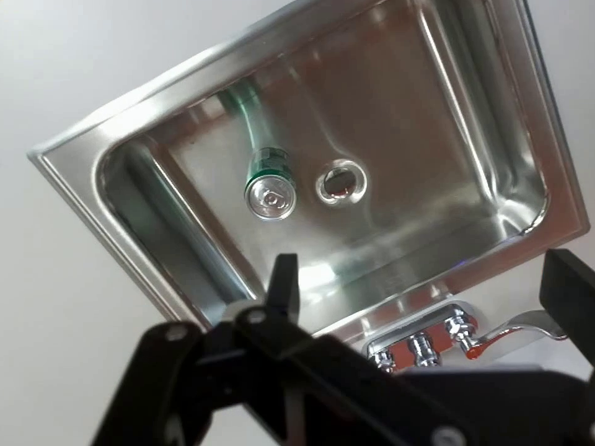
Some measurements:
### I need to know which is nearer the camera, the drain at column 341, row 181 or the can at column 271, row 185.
the can

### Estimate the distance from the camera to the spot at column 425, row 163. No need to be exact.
570 millimetres

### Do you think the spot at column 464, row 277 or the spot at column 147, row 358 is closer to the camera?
the spot at column 147, row 358

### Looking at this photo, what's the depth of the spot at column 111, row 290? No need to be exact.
527 millimetres

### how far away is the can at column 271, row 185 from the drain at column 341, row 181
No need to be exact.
131 millimetres

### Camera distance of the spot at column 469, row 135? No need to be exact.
548 millimetres

